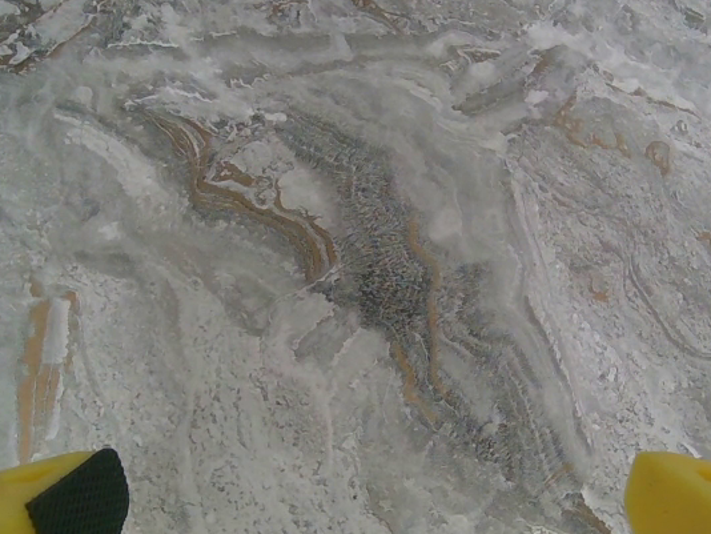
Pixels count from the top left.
<question>Depth estimate for the spot at pixel (571, 413), please.</question>
<answer>18.3 centimetres</answer>
<question>What is the Euclidean distance between the spot at pixel (517, 406) and the spot at pixel (254, 406)?</question>
<answer>9.0 centimetres</answer>
<question>What's the distance from my viewpoint to the spot at pixel (356, 69)?</question>
<answer>20.5 centimetres</answer>
<question>Which is closer to where the photo was taken from, the spot at pixel (229, 28) or the spot at pixel (254, 406)?</question>
<answer>The spot at pixel (254, 406)</answer>
<question>Give the 3D distance separating the spot at pixel (61, 261) and the spot at pixel (229, 28).</question>
<answer>10.4 centimetres</answer>
